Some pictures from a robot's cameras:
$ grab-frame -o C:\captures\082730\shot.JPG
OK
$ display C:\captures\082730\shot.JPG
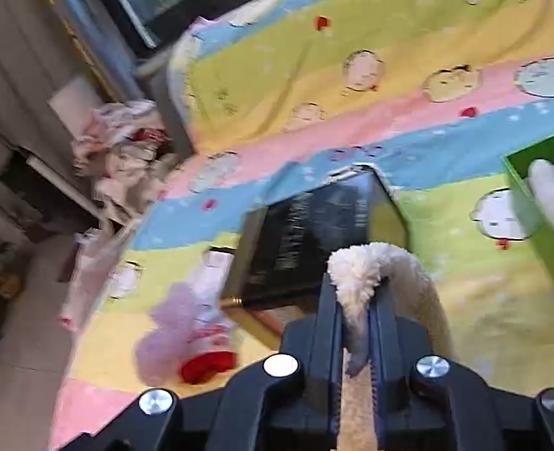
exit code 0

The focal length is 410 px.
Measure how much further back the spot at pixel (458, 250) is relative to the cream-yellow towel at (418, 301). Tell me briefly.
About 21.2 cm further away.
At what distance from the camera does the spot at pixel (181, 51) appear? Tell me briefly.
Roughly 77.1 cm.
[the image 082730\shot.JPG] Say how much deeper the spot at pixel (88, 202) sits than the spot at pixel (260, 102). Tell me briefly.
Around 74.0 cm, I think.
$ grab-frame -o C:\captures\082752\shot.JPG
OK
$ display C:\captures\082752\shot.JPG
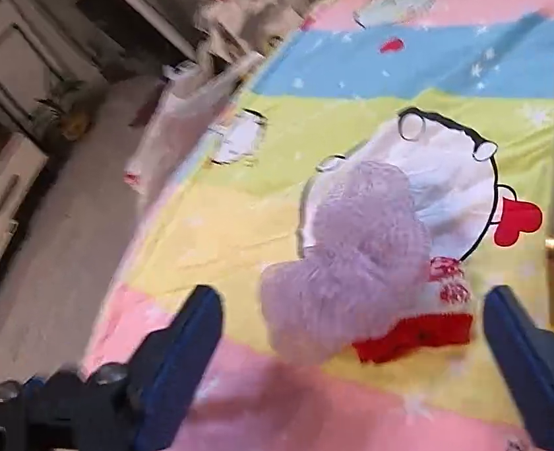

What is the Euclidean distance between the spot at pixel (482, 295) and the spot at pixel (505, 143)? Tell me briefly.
Estimated: 11.6 cm.
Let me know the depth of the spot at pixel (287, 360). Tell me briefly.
Its depth is about 24.6 cm.
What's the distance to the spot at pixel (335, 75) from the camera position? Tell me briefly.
It's 38.3 cm away.
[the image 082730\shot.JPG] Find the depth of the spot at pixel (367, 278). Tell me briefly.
Close to 11.2 cm.
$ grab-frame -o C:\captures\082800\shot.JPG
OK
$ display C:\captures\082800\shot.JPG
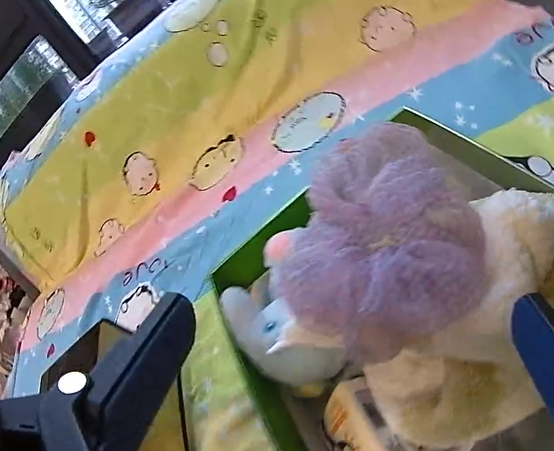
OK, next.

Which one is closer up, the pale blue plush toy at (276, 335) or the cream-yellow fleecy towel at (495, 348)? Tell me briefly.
The cream-yellow fleecy towel is in front.
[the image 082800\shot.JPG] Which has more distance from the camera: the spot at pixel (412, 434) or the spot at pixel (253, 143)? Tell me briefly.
The more distant is the spot at pixel (253, 143).
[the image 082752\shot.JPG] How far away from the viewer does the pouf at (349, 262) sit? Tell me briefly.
Roughly 17.7 cm.
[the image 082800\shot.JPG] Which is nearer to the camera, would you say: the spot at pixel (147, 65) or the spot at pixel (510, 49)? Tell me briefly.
The spot at pixel (510, 49) is closer to the camera.
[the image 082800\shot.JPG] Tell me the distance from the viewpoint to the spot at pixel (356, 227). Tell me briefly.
Close to 19.5 cm.
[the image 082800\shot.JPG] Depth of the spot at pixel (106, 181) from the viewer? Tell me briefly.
The depth is 62.7 cm.
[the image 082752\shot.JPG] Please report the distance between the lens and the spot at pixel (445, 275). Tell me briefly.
Looks like 19.8 cm.
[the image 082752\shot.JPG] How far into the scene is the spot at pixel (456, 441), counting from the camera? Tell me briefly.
17.1 cm or so.
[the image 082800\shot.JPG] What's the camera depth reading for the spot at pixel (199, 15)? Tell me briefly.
Looks like 54.1 cm.
